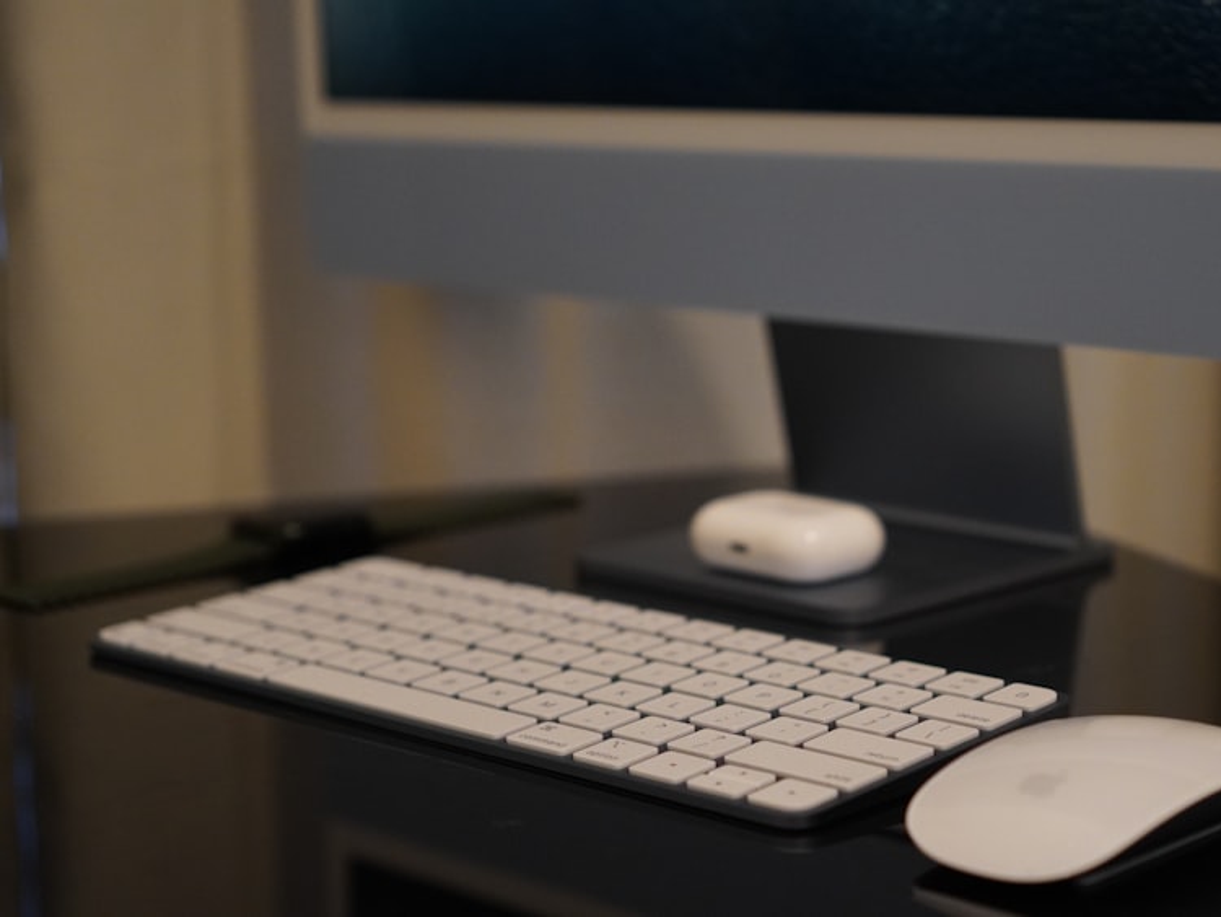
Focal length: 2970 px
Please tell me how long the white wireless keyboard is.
approx. 25.0 cm
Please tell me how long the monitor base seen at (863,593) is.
approx. 16.5 cm
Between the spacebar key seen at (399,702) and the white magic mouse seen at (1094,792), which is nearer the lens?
the white magic mouse
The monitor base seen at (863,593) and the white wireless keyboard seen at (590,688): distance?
approx. 15.0 cm
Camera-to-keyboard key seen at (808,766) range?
approx. 71.5 cm
